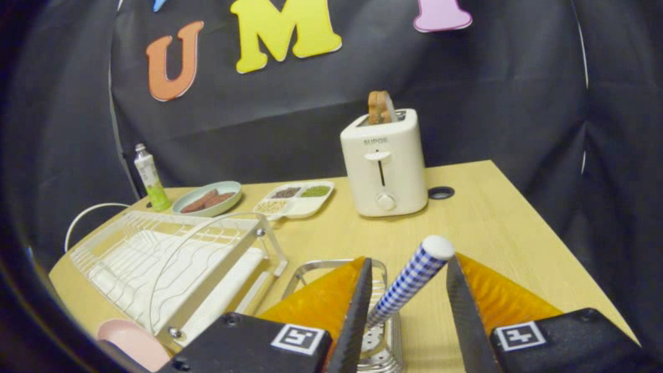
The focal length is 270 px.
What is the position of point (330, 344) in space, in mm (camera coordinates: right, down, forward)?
(-5, 61, 76)

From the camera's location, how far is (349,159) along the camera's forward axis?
41.5 cm

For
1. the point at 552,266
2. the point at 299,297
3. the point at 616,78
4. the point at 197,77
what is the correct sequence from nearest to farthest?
the point at 299,297 → the point at 552,266 → the point at 616,78 → the point at 197,77

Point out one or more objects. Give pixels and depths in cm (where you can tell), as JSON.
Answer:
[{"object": "small dark ring", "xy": [442, 192]}, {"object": "white cord", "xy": [74, 223]}, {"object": "blue-checked handle", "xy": [409, 282], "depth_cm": 11.4}]

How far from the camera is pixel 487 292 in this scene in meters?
0.093

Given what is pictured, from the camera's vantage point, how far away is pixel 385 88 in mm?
667

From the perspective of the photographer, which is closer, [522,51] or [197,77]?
[522,51]

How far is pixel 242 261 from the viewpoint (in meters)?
0.383

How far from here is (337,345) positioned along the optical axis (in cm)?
7.6

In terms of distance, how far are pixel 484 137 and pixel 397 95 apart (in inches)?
10.84

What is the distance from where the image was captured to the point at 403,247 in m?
0.354

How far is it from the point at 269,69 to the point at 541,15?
83.0 centimetres

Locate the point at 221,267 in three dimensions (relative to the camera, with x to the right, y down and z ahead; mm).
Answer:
(-126, 102, 266)

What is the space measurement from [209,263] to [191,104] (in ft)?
2.318

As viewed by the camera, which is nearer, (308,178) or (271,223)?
(271,223)

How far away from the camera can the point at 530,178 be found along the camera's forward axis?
0.634m

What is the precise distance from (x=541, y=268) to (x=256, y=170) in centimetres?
80.7

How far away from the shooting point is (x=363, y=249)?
37.2 centimetres
